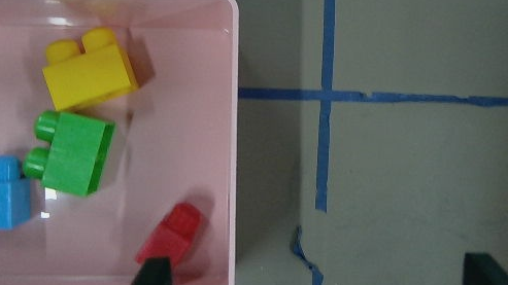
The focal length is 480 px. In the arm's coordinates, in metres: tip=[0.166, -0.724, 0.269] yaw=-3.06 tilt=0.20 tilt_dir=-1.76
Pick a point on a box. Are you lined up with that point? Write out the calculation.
Box: at (52, 274)
Where the gripper would land: (280, 188)
Error right in the picture ≈ -0.196 m
Error up in the picture ≈ -0.069 m
Picture right, in the arm's axes = (cos(yaw), sin(yaw)) = (cos(-3.06), sin(-3.06)) = (-0.997, -0.082)
Picture up, in the arm's axes = (-sin(yaw), cos(yaw)) = (0.082, -0.997)
Move = error right × picture right + error up × picture up = -0.196 × (-0.997, -0.082) + (-0.069) × (0.082, -0.997) = (0.190, 0.085) m
Goal = tip + move = (0.166, -0.724) + (0.190, 0.085) = (0.356, -0.639) m
Distance to move = √(0.190² + 0.085²) = 0.208 m
Lined up (within 0.02 m)? 0.208 ≥ 0.02, so no
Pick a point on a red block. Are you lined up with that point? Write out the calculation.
Red block: at (170, 240)
Where the gripper would land: (280, 188)
Error right in the picture ≈ -0.090 m
Error up in the picture ≈ -0.037 m
Picture right, in the arm's axes = (cos(yaw), sin(yaw)) = (cos(-3.06), sin(-3.06)) = (-0.997, -0.082)
Picture up, in the arm's axes = (-sin(yaw), cos(yaw)) = (0.082, -0.997)
Move = error right × picture right + error up × picture up = -0.090 × (-0.997, -0.082) + (-0.037) × (0.082, -0.997) = (0.087, 0.044) m
Goal = tip + move = (0.166, -0.724) + (0.087, 0.044) = (0.253, -0.680) m
Distance to move = √(0.087² + 0.044²) = 0.097 m
Lined up (within 0.02 m)? 0.097 ≥ 0.02, so no
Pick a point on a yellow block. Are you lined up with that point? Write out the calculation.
Yellow block: at (81, 80)
Where the gripper would land: (280, 188)
Error right in the picture ≈ -0.158 m
Error up in the picture ≈ 0.092 m
Picture right, in the arm's axes = (cos(yaw), sin(yaw)) = (cos(-3.06), sin(-3.06)) = (-0.997, -0.082)
Picture up, in the arm's axes = (-sin(yaw), cos(yaw)) = (0.082, -0.997)
Move = error right × picture right + error up × picture up = -0.158 × (-0.997, -0.082) + 0.092 × (0.082, -0.997) = (0.165, -0.079) m
Goal = tip + move = (0.166, -0.724) + (0.165, -0.079) = (0.331, -0.803) m
Distance to move = √(0.165² + (-0.079)²) = 0.183 m
Lined up (within 0.02 m)? 0.183 ≥ 0.02, so no
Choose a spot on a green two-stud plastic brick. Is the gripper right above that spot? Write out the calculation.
Green two-stud plastic brick: at (69, 168)
Where the gripper would land: (280, 188)
Error right in the picture ≈ -0.169 m
Error up in the picture ≈ 0.023 m
Picture right, in the arm's axes = (cos(yaw), sin(yaw)) = (cos(-3.06), sin(-3.06)) = (-0.997, -0.082)
Picture up, in the arm's axes = (-sin(yaw), cos(yaw)) = (0.082, -0.997)
Move = error right × picture right + error up × picture up = -0.169 × (-0.997, -0.082) + 0.023 × (0.082, -0.997) = (0.170, -0.009) m
Goal = tip + move = (0.166, -0.724) + (0.170, -0.009) = (0.336, -0.733) m
Distance to move = √(0.170² + (-0.009)²) = 0.170 m
Lined up (within 0.02 m)? 0.170 ≥ 0.02, so no
